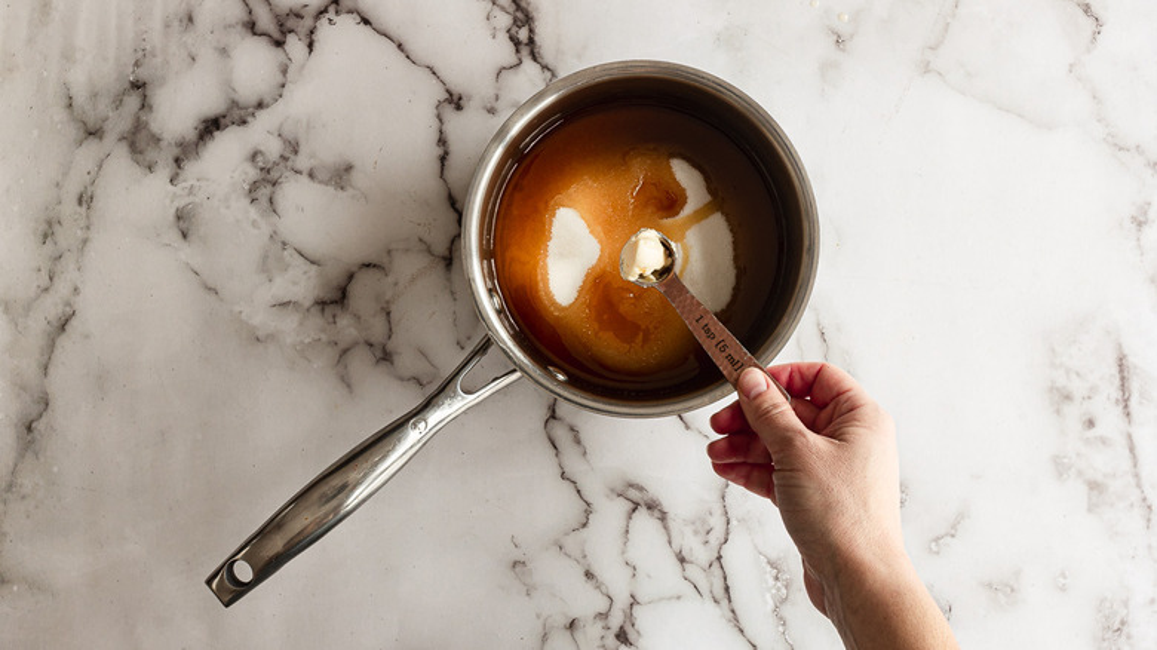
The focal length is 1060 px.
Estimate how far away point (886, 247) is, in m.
0.609
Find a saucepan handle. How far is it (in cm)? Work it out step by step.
Location: (347, 483)
Edges: (214, 592), (516, 370)
Apparent span = √((516 − 214)² + (592 − 370)²) = 375 px
Actual span ≈ 18.5 cm
Depth = focal length × actual span ÷ apparent span = 1060 × 18.5 ÷ 375 = 52.3 cm
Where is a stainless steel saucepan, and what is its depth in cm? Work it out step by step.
Location: (500, 324)
Edges: (215, 591), (763, 110)
Apparent span = √((763 − 215)² + (591 − 110)²) = 729 px
Actual span ≈ 36.0 cm
Depth = focal length × actual span ÷ apparent span = 1060 × 36.0 ÷ 729 = 52.3 cm
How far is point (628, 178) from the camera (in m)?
0.559
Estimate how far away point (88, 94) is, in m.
0.610
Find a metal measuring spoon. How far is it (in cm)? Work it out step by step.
Location: (702, 322)
Edges: (631, 236), (789, 401)
Apparent span = √((789 − 631)² + (401 − 236)²) = 228 px
Actual span ≈ 11.4 cm
Depth = focal length × actual span ÷ apparent span = 1060 × 11.4 ÷ 228 = 53.0 cm
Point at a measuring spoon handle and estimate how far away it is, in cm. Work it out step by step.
Location: (712, 333)
Edges: (662, 281), (789, 401)
Apparent span = √((789 − 662)² + (401 − 281)²) = 175 px
Actual span ≈ 8.4 cm
Depth = focal length × actual span ÷ apparent span = 1060 × 8.4 ÷ 175 = 50.9 cm
